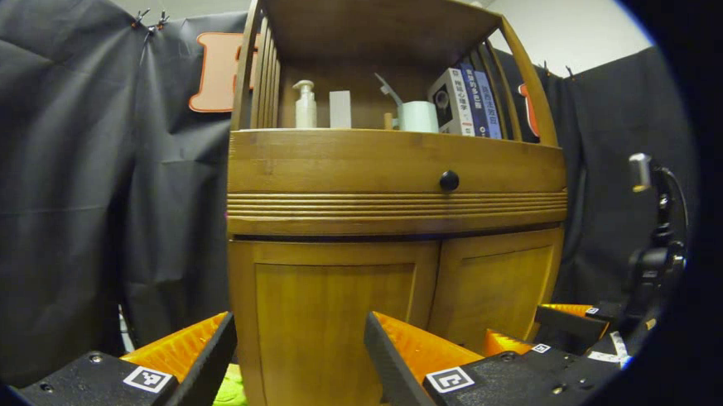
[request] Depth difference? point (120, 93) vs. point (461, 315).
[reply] 57 millimeters.
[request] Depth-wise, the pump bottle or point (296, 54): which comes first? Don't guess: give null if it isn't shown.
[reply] The pump bottle.
